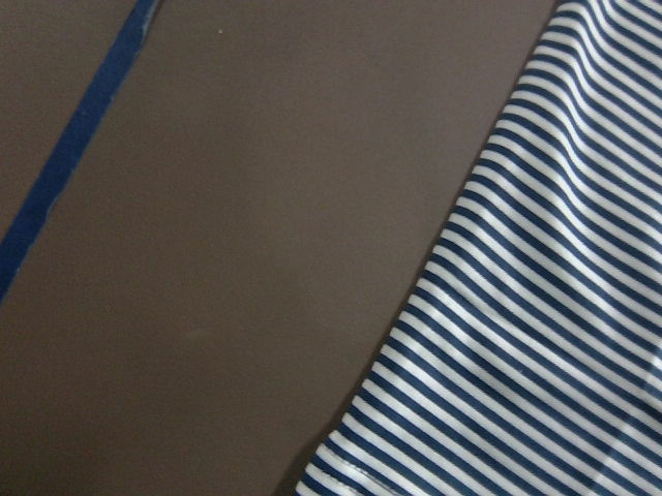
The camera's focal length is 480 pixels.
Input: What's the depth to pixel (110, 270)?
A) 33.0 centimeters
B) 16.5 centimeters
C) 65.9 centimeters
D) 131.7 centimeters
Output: B)
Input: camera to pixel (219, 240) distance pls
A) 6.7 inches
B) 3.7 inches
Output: A)
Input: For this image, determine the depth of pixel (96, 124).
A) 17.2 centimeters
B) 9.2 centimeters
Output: A)
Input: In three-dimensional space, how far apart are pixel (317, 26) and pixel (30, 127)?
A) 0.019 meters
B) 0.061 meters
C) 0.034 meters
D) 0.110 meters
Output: D)
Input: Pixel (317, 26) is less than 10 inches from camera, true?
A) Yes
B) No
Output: A)
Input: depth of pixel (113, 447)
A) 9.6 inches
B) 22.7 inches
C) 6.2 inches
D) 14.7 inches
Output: C)
